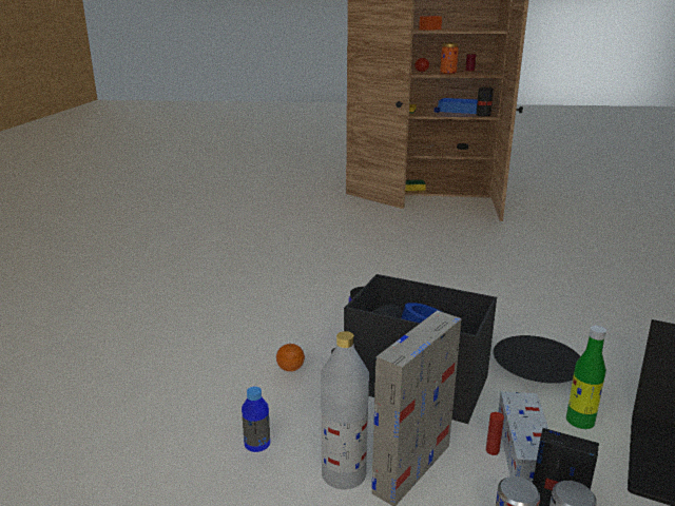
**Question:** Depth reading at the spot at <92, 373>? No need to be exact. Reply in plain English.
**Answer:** Around 1.5 meters.

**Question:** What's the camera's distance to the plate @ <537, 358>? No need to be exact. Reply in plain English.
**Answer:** I'd say 1.5 meters.

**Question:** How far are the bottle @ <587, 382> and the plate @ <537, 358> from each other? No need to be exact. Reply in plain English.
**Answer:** It's about 0.3 meters.

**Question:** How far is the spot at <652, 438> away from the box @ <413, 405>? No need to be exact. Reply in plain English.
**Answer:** My estimate is 0.6 meters.

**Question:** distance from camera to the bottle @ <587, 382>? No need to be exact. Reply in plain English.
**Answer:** Approximately 1.3 meters.

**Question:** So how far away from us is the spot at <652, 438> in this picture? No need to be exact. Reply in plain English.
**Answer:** 1.3 meters or so.

